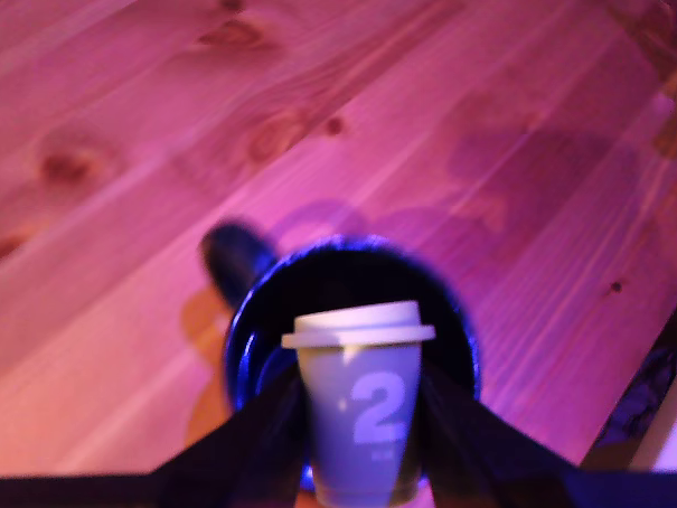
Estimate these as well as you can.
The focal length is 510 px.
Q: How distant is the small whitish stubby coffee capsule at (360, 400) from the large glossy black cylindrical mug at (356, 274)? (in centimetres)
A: 8.9
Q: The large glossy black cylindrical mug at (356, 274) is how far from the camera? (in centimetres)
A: 18.7
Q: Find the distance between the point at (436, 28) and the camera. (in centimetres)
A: 35.3
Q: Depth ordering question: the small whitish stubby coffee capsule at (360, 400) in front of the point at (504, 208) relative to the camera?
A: Yes.
